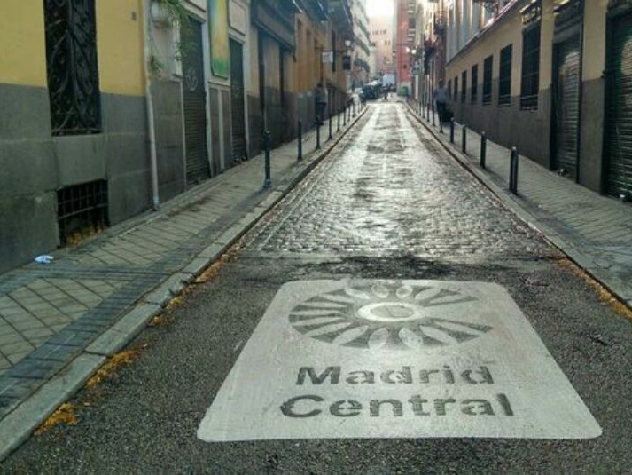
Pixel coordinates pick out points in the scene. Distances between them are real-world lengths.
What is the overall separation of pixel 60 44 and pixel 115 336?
4.51 metres

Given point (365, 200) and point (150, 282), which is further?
point (365, 200)

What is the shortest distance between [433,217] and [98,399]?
24.4 feet

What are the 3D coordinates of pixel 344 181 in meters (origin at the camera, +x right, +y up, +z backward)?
(0.62, 1.22, -15.95)

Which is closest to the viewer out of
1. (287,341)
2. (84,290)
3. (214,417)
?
(214,417)

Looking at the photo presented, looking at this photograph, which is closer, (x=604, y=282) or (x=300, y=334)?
(x=300, y=334)

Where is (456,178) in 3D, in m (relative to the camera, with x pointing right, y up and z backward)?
(3.11, 1.30, -16.11)

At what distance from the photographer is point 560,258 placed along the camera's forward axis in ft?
27.1

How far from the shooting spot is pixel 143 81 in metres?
11.0

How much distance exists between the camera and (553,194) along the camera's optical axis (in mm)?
12937

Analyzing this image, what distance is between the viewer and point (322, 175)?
17.1 m

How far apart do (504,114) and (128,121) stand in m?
15.4

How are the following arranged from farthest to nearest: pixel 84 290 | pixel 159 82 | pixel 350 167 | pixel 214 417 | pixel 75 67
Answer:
1. pixel 350 167
2. pixel 159 82
3. pixel 75 67
4. pixel 84 290
5. pixel 214 417

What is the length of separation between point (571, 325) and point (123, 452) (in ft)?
12.0

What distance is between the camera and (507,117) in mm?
22492

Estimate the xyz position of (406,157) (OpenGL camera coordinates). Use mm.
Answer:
(2648, 2337, -21310)

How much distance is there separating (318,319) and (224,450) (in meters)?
2.35

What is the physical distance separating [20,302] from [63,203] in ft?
8.34

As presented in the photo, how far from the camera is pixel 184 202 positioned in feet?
39.3

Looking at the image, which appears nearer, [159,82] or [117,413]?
[117,413]

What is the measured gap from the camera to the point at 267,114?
21.7m

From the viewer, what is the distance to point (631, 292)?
658 cm

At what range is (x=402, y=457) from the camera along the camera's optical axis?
3605mm
